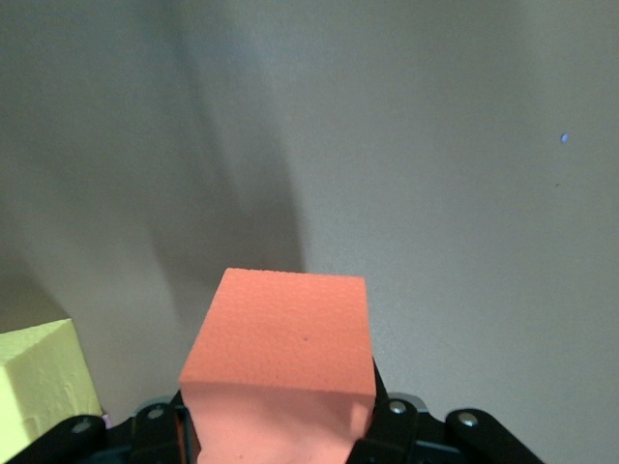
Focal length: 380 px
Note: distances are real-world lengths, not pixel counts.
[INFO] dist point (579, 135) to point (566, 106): 2.2 centimeters
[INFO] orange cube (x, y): (280, 363)
